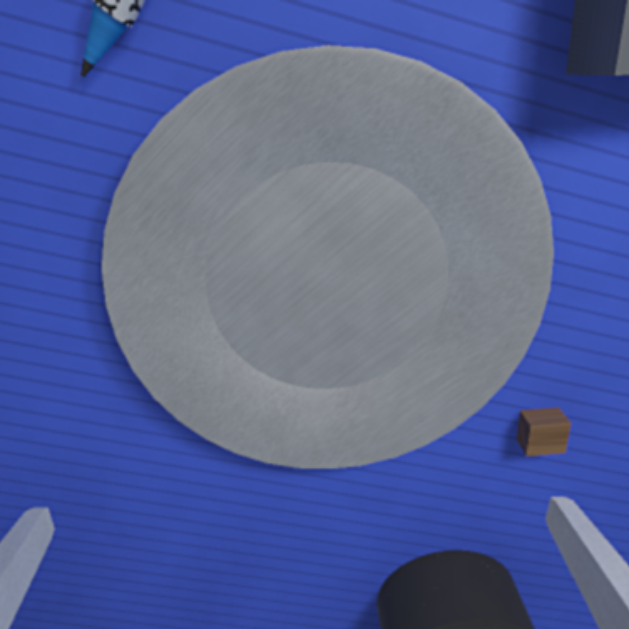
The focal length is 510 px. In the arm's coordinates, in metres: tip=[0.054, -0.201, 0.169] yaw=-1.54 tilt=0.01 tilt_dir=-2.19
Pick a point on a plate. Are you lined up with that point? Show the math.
Plate: at (327, 256)
Spot straight below the gripper: (294, 262)
Error right in the picture: about 0.015 m
Error up in the picture: about 0.003 m
Picture right, in the arm's axes = (cos(yaw), sin(yaw)) = (cos(-1.54), sin(-1.54)) = (0.031, -1.000)
Picture up, in the arm's axes = (-sin(yaw), cos(yaw)) = (1.000, 0.031)
Move = error right * picture right + error up * picture up = 0.015 * (0.031, -1.000) + 0.003 * (1.000, 0.031) = (0.003, -0.015) m
Goal = tip + move = (0.054, -0.201) + (0.003, -0.015) = (0.057, -0.216) m
Length of the move = sqrt(0.003^2 + (-0.015)^2) = 0.015 m
Lined up (within 0.02 m)? 0.015 < 0.02, so yes
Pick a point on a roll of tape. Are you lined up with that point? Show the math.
Roll of tape: at (452, 601)
Spot straight below the gripper: (294, 262)
Error right in the picture: about 0.092 m
Error up in the picture: about -0.207 m
Picture right, in the arm's axes = (cos(yaw), sin(yaw)) = (cos(-1.54), sin(-1.54)) = (0.031, -1.000)
Picture up, in the arm's axes = (-sin(yaw), cos(yaw)) = (1.000, 0.031)
Move = error right * picture right + error up * picture up = 0.092 * (0.031, -1.000) + (-0.207) * (1.000, 0.031) = (-0.204, -0.098) m
Goal = tip + move = (0.054, -0.201) + (-0.204, -0.098) = (-0.150, -0.299) m
Length of the move = sqrt((-0.204)^2 + (-0.098)^2) = 0.226 m
Lined up (within 0.02 m)? 0.226 >= 0.02, so no
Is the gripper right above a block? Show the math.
Block: at (542, 432)
Spot straight below the gripper: (294, 262)
Error right in the picture: about 0.134 m
Error up in the picture: about -0.097 m
Picture right, in the arm's axes = (cos(yaw), sin(yaw)) = (cos(-1.54), sin(-1.54)) = (0.031, -1.000)
Picture up, in the arm's axes = (-sin(yaw), cos(yaw)) = (1.000, 0.031)
Move = error right * picture right + error up * picture up = 0.134 * (0.031, -1.000) + (-0.097) * (1.000, 0.031) = (-0.093, -0.137) m
Goal = tip + move = (0.054, -0.201) + (-0.093, -0.137) = (-0.039, -0.338) m
Length of the move = sqrt((-0.093)^2 + (-0.137)^2) = 0.166 m
Lined up (within 0.02 m)? 0.166 >= 0.02, so no
